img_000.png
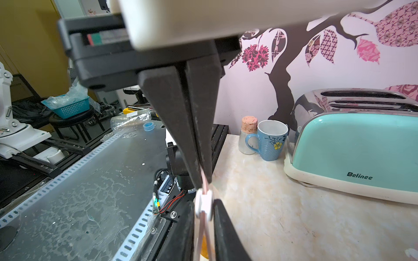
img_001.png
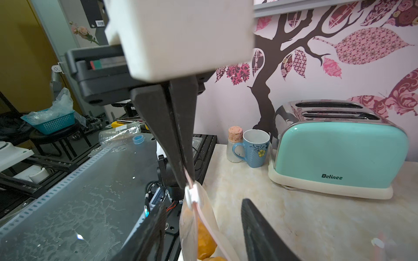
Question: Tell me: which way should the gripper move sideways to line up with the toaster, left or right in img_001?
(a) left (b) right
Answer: (b)

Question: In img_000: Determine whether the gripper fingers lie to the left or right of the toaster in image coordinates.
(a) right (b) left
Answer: (b)

